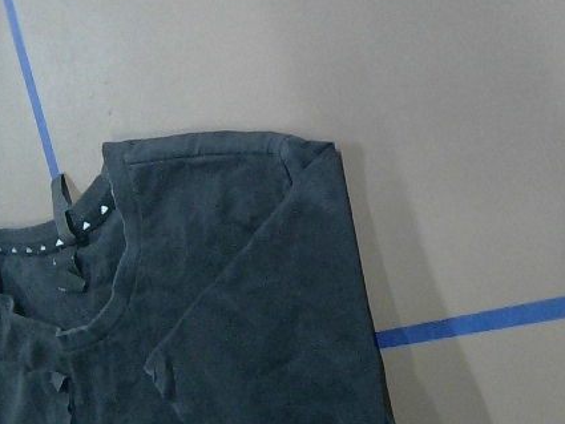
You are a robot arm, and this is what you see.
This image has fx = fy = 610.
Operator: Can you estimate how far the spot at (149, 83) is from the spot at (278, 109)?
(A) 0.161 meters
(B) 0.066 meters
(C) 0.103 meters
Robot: C
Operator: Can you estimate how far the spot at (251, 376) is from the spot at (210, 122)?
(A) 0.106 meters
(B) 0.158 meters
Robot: B
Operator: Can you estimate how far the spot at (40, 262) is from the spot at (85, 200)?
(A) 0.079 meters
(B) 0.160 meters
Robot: A
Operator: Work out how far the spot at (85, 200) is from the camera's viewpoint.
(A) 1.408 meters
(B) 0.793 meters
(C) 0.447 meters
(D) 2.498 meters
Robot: C
